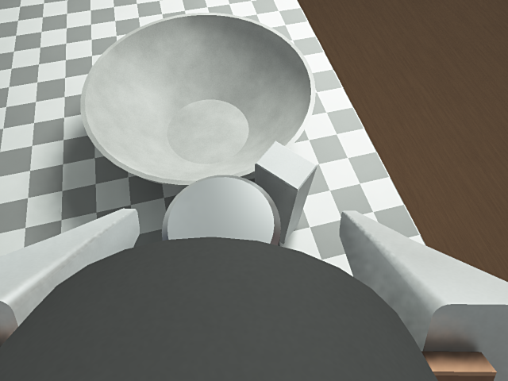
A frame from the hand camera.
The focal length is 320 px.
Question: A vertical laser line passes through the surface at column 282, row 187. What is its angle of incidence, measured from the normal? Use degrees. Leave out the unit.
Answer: 90

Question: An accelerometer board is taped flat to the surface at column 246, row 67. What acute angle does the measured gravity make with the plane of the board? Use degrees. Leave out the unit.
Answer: 44

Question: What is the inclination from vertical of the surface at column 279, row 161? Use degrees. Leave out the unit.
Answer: 90

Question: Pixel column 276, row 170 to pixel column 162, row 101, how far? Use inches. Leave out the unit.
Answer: 8.2

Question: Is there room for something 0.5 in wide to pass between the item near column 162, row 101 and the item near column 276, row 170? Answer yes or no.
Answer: No

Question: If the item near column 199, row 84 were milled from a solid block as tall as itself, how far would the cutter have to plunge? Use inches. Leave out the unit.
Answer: 2.6

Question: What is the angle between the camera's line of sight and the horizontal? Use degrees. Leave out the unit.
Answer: 62

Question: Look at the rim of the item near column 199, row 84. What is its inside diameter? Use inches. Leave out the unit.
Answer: 8.1

